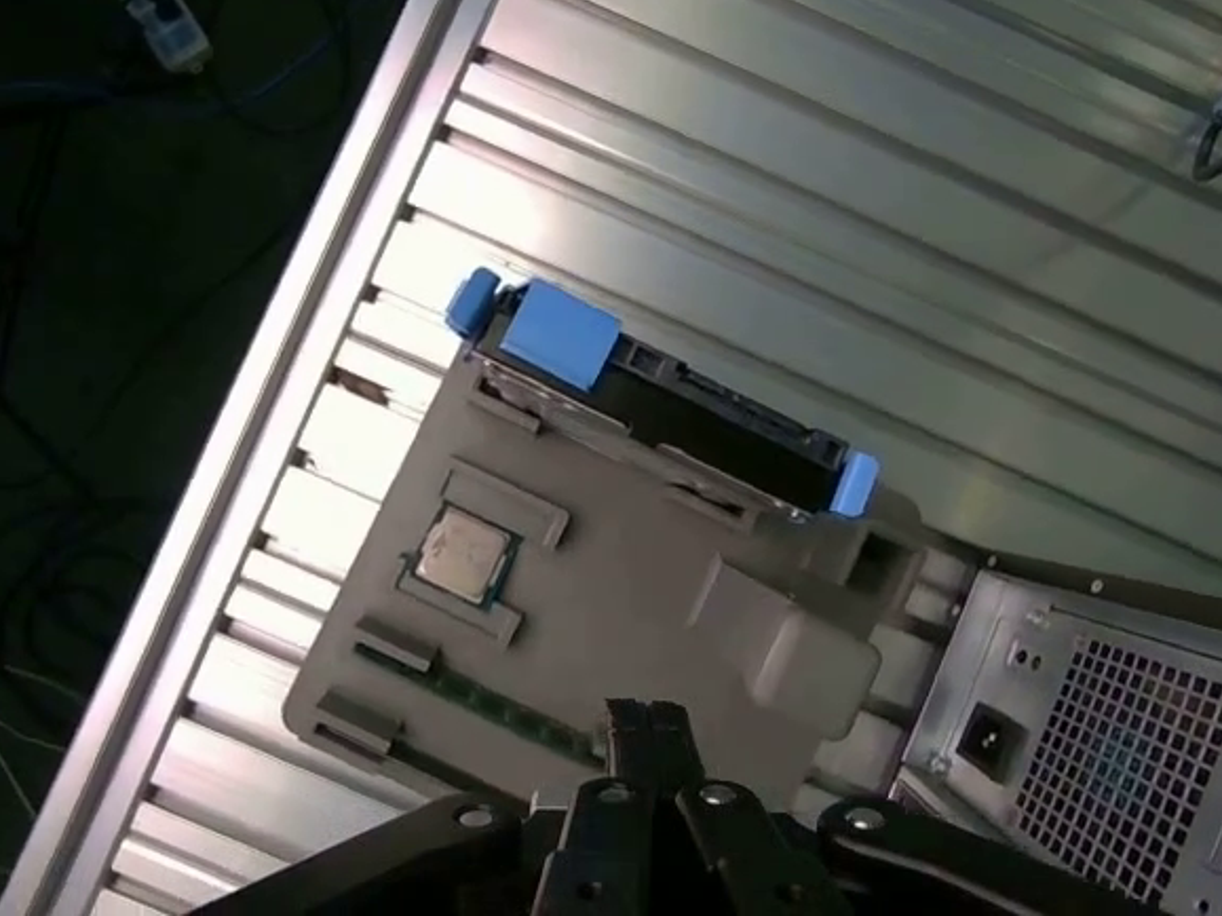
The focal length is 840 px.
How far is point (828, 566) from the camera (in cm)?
33.8
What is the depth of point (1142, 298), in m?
0.385
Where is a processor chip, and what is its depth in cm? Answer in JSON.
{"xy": [465, 547], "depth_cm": 35.4}
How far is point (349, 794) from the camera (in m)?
0.364
